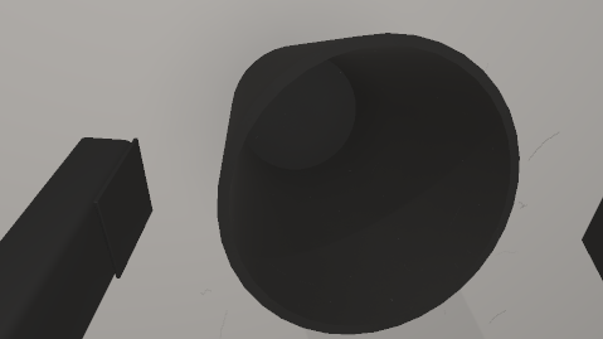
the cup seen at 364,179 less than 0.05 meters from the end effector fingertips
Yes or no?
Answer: No
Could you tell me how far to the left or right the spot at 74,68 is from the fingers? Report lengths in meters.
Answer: left: 0.116
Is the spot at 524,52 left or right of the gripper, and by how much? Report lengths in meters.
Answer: right: 0.087
